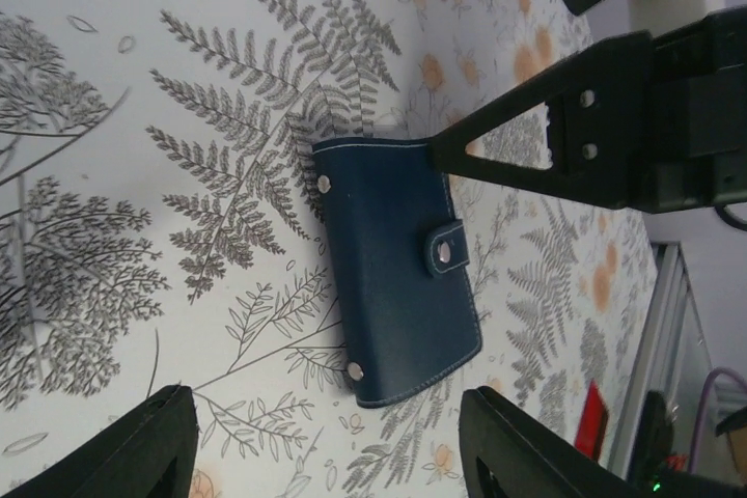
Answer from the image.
Prompt: What depth direction, closer to the camera or farther from it, takes the card holder at <397, 236> to the red credit card?
Response: Farther

Prompt: If the robot picked up the shiny snap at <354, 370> and set it down at the red credit card, would the object move farther from the camera or closer to the camera?
Response: Farther

Prompt: For reaching the red credit card, does the card holder at <397, 236> go up or down in the picture?
Response: Down

Prompt: To get to the red credit card in this view, which way must the card holder at <397, 236> slide, left or right?
Response: Right

Prompt: Measured from the shiny snap, is the card holder at <397, 236> up or down in the camera frame?
Response: Up

Prompt: Given that the red credit card won't move, must the shiny snap go left or right to reach it?
Response: Right

